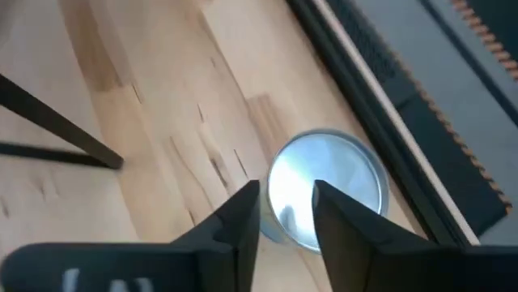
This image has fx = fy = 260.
1. Are the gripper fingertips closer than 4 inches to the can at (341, 169)?
yes
